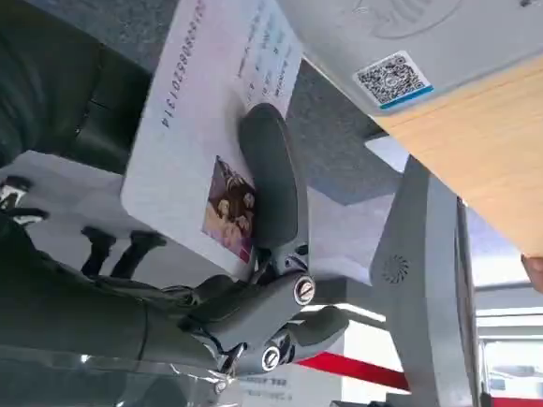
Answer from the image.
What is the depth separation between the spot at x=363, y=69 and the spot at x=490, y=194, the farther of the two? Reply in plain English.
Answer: Around 5.3in deeper.
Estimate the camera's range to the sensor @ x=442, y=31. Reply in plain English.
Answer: Somewhere near 5.1in.
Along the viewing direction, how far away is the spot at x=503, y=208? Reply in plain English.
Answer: The spot at x=503, y=208 sits about 11.8in away.
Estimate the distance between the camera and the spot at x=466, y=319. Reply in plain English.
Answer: Its depth is about 54.8in.
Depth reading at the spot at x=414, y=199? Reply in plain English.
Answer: I'd say 52.2in.
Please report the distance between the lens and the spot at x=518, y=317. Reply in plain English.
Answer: I'd say 133.0in.
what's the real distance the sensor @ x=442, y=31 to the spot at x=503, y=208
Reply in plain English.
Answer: The distance is about 8.5in.
